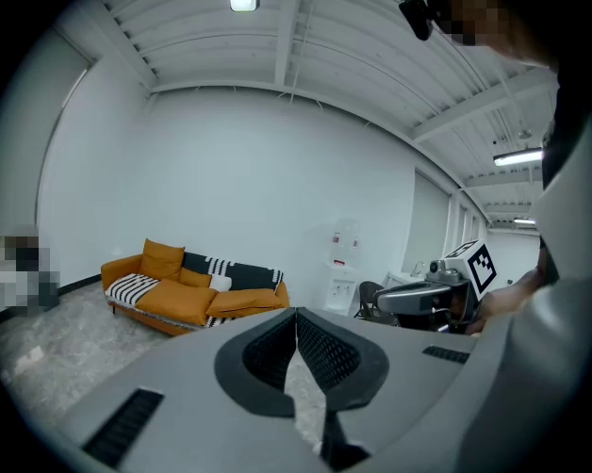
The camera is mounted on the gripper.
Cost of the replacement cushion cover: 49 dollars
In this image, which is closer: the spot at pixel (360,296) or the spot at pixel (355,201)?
The spot at pixel (360,296).
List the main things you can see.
Sofa, cushions, striped throw, gripper jaws, marker cube, chair, ceiling lights
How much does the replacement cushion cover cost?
49 dollars
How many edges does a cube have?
12 edges
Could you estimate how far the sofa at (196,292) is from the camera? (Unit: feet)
3.0 ft.
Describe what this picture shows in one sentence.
A wide-angle view past a gripper's dark jaws shows a white-walled room with an orange sofa, a marker cube on a device to the right, and people partly in view at the edges.
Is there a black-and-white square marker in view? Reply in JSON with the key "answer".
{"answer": "yes"}
